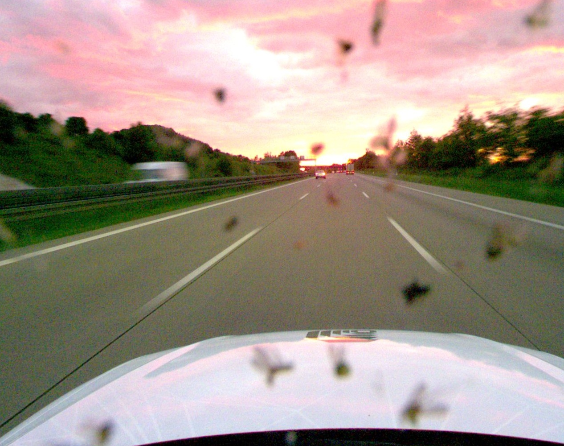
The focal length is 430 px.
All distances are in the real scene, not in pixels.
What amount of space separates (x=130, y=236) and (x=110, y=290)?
526 cm

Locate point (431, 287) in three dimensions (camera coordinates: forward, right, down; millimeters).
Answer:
(5482, 1934, 808)

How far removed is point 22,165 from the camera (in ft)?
188

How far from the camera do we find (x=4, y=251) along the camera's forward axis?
9.65 meters

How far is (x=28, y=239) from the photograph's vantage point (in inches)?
423

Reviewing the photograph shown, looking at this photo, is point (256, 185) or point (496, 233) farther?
point (256, 185)

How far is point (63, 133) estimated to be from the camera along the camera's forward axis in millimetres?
75273

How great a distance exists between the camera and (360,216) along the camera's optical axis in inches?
555

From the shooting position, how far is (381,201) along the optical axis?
784 inches

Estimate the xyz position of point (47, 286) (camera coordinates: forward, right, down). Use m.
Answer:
(6.57, -3.16, 0.81)

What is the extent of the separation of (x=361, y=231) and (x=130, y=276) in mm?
5561

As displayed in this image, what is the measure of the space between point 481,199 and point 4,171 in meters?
52.3

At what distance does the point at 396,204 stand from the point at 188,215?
838cm

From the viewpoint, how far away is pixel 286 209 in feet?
56.7

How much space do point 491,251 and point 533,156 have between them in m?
32.1

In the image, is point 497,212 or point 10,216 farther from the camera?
point 497,212

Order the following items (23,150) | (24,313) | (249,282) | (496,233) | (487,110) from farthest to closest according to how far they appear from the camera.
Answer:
1. (23,150)
2. (487,110)
3. (496,233)
4. (249,282)
5. (24,313)

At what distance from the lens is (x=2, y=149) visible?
59384mm

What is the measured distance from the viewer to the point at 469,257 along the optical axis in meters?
7.28

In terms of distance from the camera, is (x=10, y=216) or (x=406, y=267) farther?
(x=10, y=216)

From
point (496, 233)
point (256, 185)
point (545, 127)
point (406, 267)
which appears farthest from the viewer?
point (256, 185)

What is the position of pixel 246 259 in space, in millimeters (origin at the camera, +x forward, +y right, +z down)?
(7856, -565, 598)

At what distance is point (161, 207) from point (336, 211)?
7.58 meters
